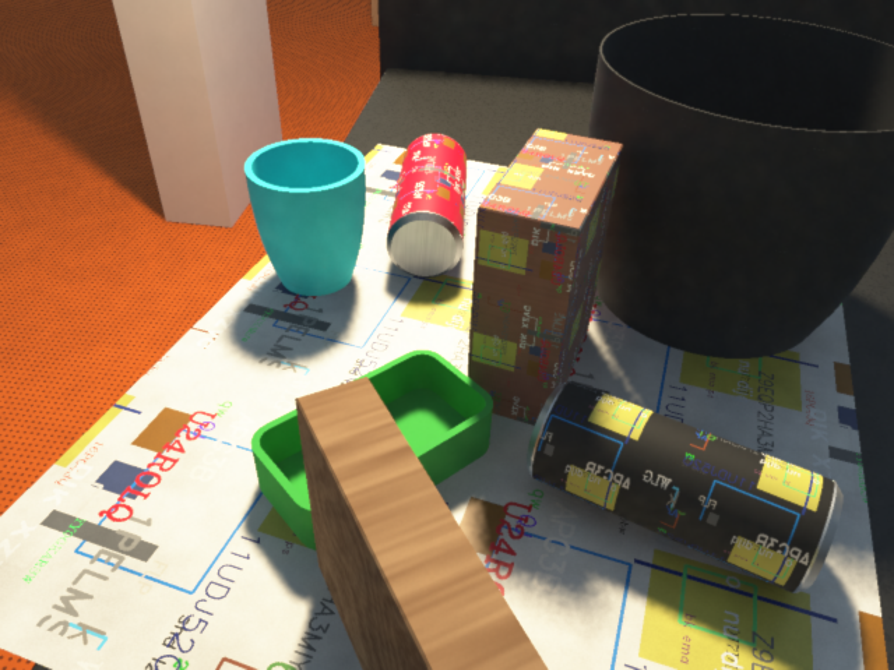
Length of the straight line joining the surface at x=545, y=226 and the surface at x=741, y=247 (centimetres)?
about 13 cm

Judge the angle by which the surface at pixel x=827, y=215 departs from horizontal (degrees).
about 88 deg

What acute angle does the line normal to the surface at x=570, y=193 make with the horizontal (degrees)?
about 90 deg

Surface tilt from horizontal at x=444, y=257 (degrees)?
about 89 deg

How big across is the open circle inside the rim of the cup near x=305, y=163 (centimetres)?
about 7 cm

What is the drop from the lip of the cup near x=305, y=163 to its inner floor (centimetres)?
about 8 cm

